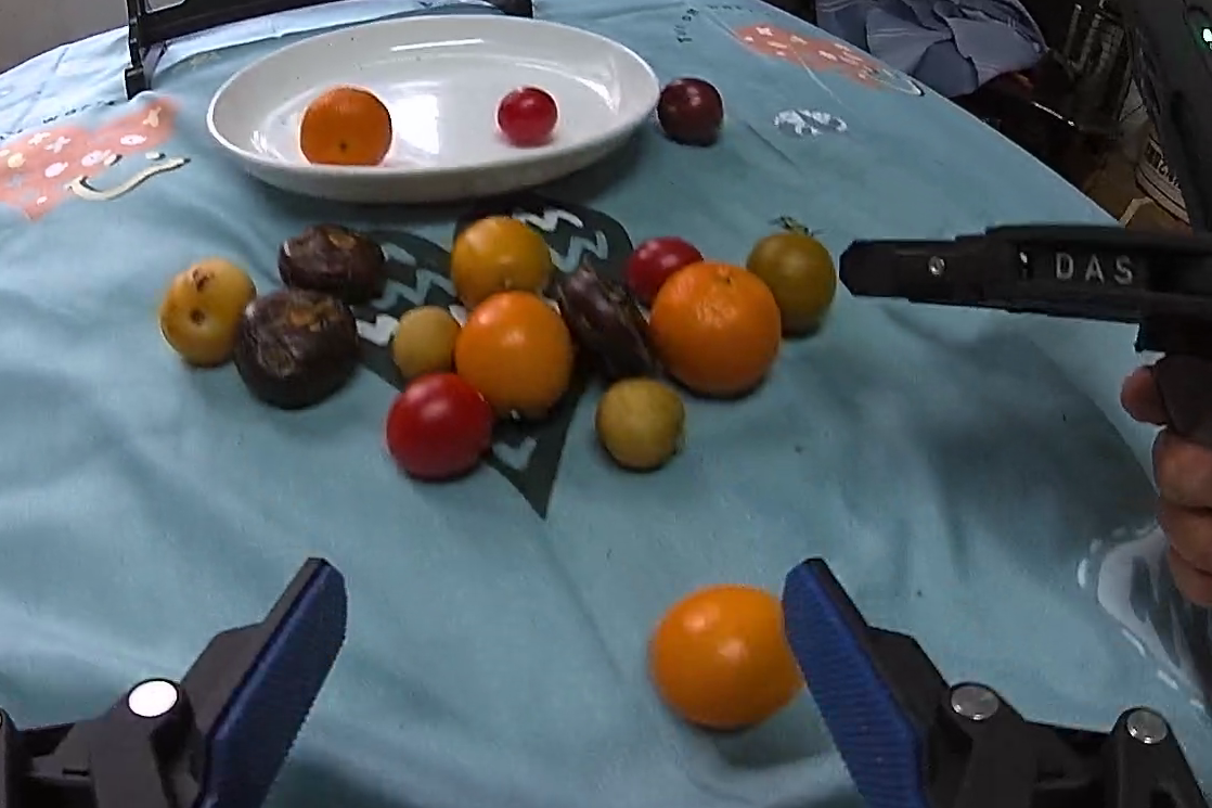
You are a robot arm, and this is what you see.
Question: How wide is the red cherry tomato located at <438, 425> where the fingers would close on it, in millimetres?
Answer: 31 millimetres

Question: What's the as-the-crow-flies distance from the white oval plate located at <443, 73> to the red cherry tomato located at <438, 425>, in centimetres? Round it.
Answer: 32 centimetres

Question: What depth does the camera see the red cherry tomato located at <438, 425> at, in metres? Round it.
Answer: 0.18 metres

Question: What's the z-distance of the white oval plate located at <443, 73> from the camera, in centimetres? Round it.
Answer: 41 centimetres

